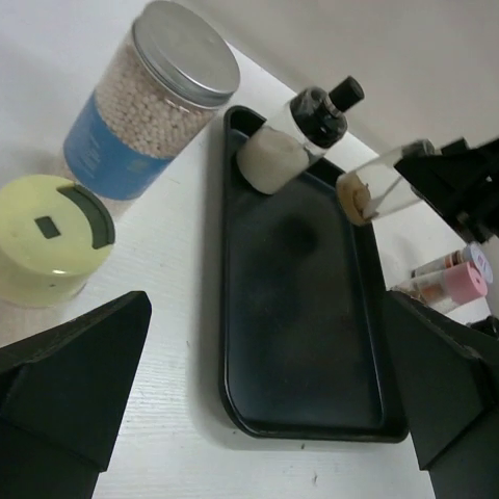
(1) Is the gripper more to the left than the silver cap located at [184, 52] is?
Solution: No.
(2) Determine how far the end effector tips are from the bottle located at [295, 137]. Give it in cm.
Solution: 26.8
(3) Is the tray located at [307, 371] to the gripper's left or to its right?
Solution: right
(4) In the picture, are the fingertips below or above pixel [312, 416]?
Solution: Above.
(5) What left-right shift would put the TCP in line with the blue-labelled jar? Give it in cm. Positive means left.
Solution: 4.6
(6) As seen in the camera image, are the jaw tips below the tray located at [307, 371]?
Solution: No.
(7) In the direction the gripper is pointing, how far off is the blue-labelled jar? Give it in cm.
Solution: 10.6
